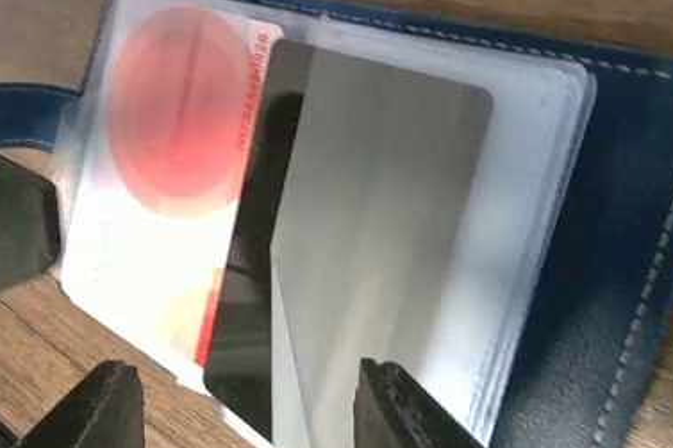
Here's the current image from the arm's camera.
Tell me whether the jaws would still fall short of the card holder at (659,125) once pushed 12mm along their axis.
Yes.
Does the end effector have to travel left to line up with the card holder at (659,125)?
No.
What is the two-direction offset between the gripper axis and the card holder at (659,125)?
Right by 64mm and up by 29mm.
